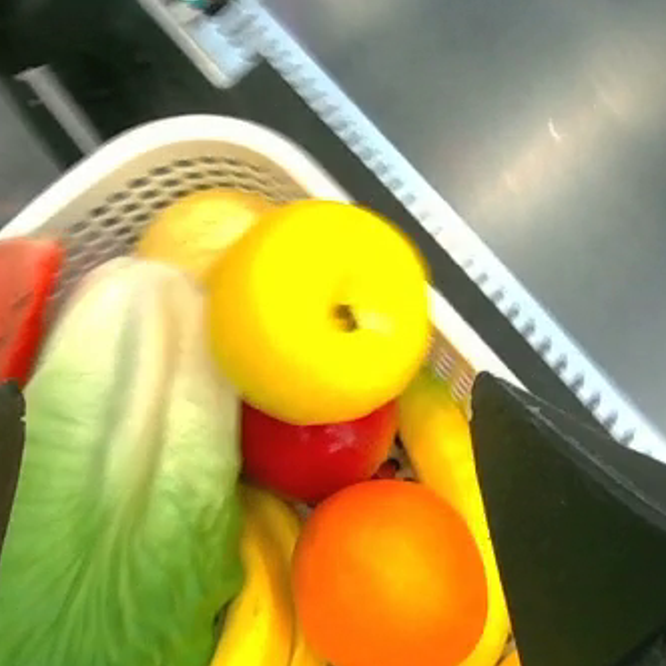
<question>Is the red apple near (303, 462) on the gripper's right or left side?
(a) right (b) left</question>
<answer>(a) right</answer>
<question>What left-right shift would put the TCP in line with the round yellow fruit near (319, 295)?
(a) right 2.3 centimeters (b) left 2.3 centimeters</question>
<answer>(a) right 2.3 centimeters</answer>
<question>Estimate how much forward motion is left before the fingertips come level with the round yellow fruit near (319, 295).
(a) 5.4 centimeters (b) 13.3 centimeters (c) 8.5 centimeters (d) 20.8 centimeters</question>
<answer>(c) 8.5 centimeters</answer>
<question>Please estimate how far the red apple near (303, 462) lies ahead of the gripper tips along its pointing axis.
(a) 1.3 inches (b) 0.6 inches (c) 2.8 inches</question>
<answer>(c) 2.8 inches</answer>
